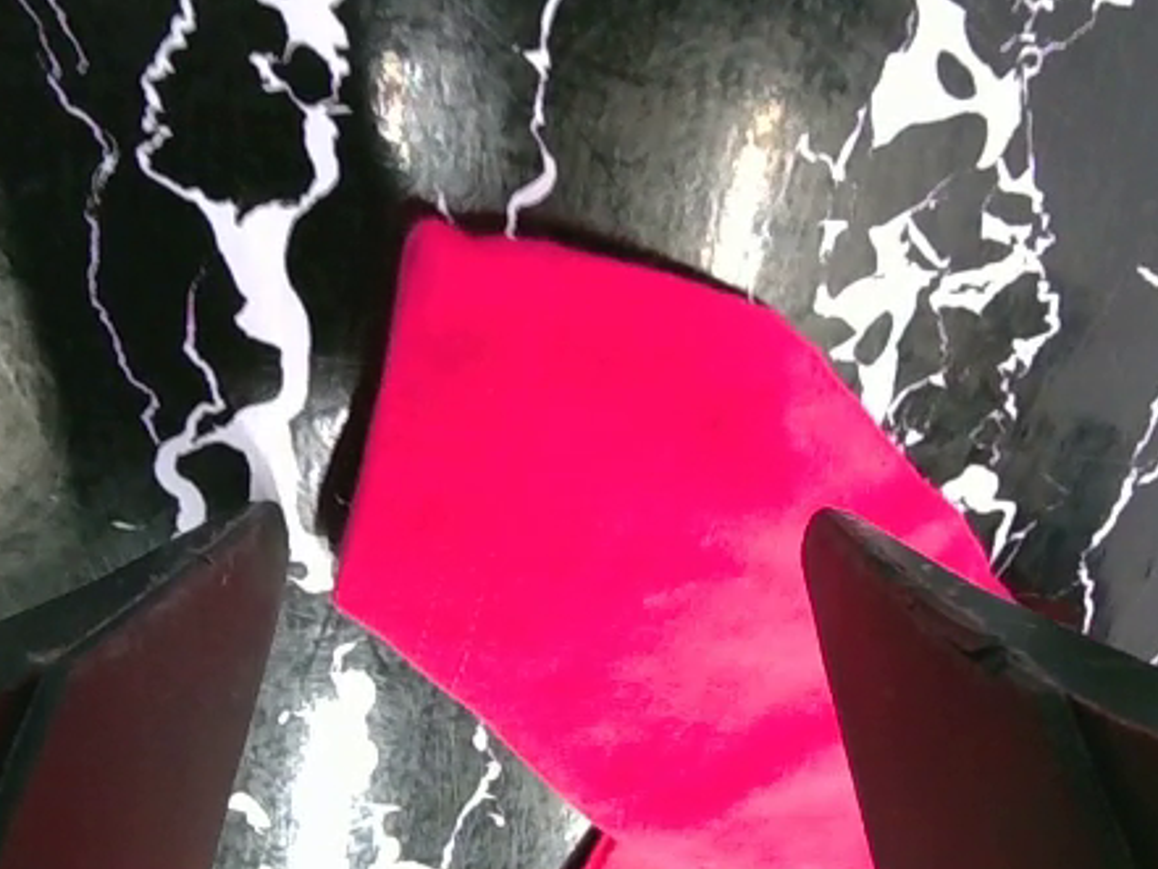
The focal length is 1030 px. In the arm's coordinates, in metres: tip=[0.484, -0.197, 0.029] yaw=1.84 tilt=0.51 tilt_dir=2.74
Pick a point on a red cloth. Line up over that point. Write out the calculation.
Red cloth: at (610, 442)
Spot straight below the gripper: (534, 523)
Error right in the image: about 0.012 m
Error up in the image: about 0.010 m
Image right, in the arm's axes = (cos(yaw), sin(yaw)) = (cos(1.84), sin(1.84)) = (-0.266, 0.964)
Image up, in the arm's axes = (-sin(yaw), cos(yaw)) = (-0.964, -0.266)
Move = error right * image right + error up * image up = 0.012 * (-0.266, 0.964) + 0.010 * (-0.964, -0.266) = (-0.013, 0.009) m
New position = tip + move = (0.484, -0.197) + (-0.013, 0.009) = (0.471, -0.188) m
Distance to move = sqrt((-0.013)^2 + 0.009^2) = 0.016 m
Lined up before moving (within 0.02 m)? 0.016 < 0.02, so yes
